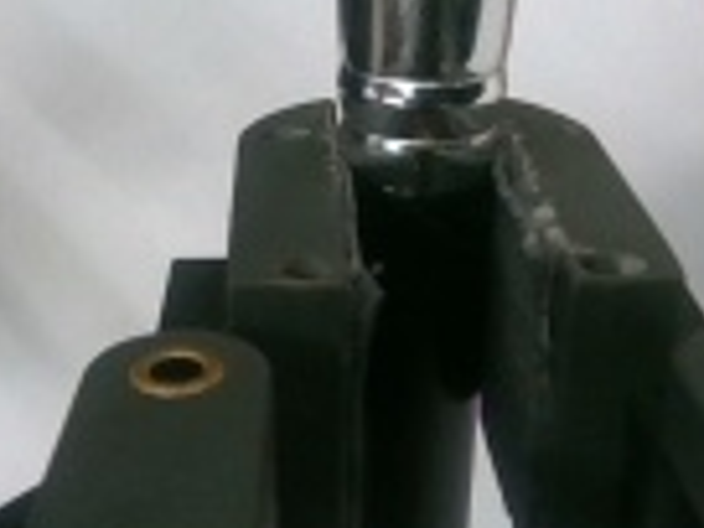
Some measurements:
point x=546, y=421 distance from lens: 81 millimeters.
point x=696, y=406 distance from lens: 70 millimeters.
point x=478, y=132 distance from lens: 93 millimeters.
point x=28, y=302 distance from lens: 311 millimeters.
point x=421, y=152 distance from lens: 93 millimeters.
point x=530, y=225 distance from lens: 85 millimeters.
